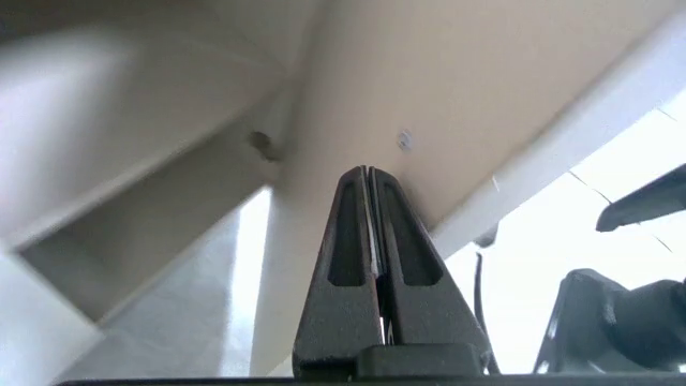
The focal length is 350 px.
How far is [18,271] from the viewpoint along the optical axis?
302 millimetres

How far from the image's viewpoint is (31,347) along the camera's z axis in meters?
0.394

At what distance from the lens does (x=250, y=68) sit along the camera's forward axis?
1.525 ft

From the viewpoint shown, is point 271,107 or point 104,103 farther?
point 271,107

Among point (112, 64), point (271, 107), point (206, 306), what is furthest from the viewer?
point (206, 306)

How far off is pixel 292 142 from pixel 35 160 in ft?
1.010

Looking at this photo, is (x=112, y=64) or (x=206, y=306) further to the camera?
(x=206, y=306)

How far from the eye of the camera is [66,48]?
0.389 m

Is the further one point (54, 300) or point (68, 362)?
point (68, 362)

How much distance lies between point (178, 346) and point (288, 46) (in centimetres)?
57.6

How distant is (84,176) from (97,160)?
0.021m

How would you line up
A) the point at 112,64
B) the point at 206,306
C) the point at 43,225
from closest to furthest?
the point at 43,225
the point at 112,64
the point at 206,306

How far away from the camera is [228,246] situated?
78.6 centimetres

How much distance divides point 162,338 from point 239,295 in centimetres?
16.1

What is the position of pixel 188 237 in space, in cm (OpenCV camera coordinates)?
(-26.8, 7.0, 60.8)

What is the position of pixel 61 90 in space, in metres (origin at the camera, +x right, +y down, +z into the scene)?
(-0.291, -0.111, 0.360)

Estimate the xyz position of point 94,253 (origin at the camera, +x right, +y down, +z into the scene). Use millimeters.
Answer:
(-385, 88, 541)

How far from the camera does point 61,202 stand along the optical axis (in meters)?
0.303

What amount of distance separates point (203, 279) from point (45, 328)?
34.3 cm

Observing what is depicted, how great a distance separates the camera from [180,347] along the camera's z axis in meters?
0.660

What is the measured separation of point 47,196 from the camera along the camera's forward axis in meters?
0.301

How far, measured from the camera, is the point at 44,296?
355mm

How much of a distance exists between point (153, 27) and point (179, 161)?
276 mm
